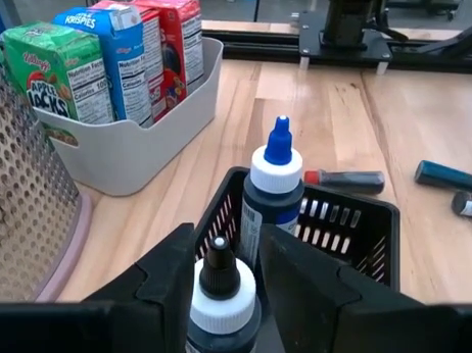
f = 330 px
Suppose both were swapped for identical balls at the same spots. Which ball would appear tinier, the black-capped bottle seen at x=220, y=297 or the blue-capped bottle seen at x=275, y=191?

the blue-capped bottle

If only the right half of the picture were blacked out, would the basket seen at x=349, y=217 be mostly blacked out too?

yes

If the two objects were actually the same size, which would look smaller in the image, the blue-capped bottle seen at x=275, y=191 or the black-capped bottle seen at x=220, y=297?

the blue-capped bottle

